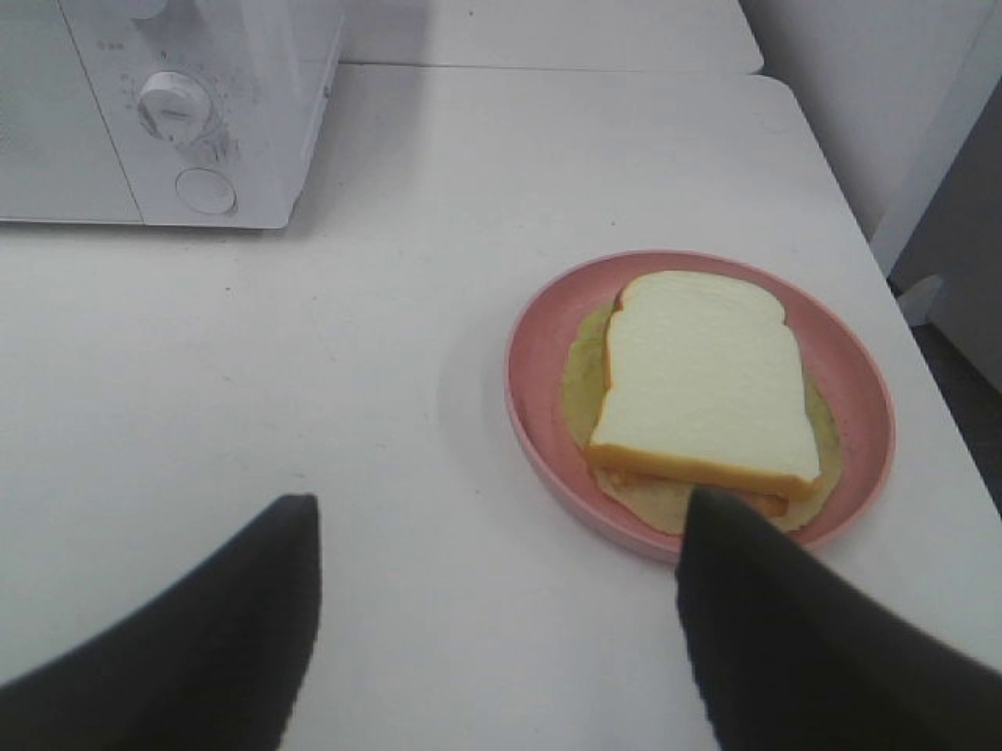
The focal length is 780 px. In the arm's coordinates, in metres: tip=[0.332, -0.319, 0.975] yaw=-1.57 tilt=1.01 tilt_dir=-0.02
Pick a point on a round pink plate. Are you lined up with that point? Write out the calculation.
Round pink plate: pixel (533, 410)
Where the gripper would land, going straight down: below the picture
Gap right in the picture ≈ 0.033 m
Gap up in the picture ≈ 0.181 m
Picture right, in the arm's axes = (cos(yaw), sin(yaw)) = (cos(-1.57), sin(-1.57)) = (0.001, -1.000)
Picture up, in the arm's axes = (-sin(yaw), cos(yaw)) = (1.000, 0.001)
Move = gap right * picture right + gap up * picture up = 0.033 * (0.001, -1.000) + 0.181 * (1.000, 0.001) = (0.181, -0.033) m
Goal = tip + move = (0.332, -0.319) + (0.181, -0.033) = (0.513, -0.352) m
Length of the move = sqrt(0.181^2 + (-0.033)^2) = 0.184 m
Lined up (within 0.02 m)? 0.184 >= 0.02, so no
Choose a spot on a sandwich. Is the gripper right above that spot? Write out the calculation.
Sandwich: pixel (705, 377)
Where the gripper would land, going straight down: below the picture
Gap right in the picture ≈ 0.117 m
Gap up in the picture ≈ 0.177 m
Picture right, in the arm's axes = (cos(yaw), sin(yaw)) = (cos(-1.57), sin(-1.57)) = (0.001, -1.000)
Picture up, in the arm's axes = (-sin(yaw), cos(yaw)) = (1.000, 0.001)
Move = gap right * picture right + gap up * picture up = 0.117 * (0.001, -1.000) + 0.177 * (1.000, 0.001) = (0.177, -0.117) m
Goal = tip + move = (0.332, -0.319) + (0.177, -0.117) = (0.509, -0.436) m
Length of the move = sqrt(0.177^2 + (-0.117)^2) = 0.212 m
Lined up (within 0.02 m)? 0.212 >= 0.02, so no
